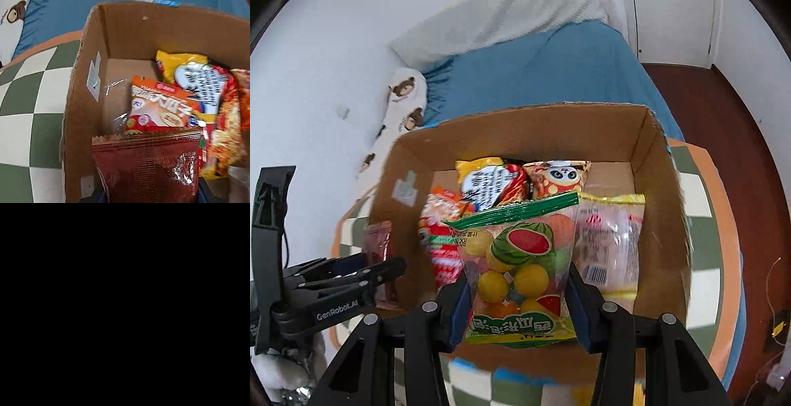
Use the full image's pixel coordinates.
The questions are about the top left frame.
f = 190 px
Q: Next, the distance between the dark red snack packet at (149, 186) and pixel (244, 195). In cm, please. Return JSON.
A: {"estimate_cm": 15.8}
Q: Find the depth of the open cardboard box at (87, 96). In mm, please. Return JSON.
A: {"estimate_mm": 173}
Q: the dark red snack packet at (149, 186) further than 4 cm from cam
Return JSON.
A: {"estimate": true}
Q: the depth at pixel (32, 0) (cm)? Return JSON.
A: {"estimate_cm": 89.5}
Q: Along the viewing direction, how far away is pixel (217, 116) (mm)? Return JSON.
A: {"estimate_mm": 190}
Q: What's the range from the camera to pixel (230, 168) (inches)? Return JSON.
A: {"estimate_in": 7.0}
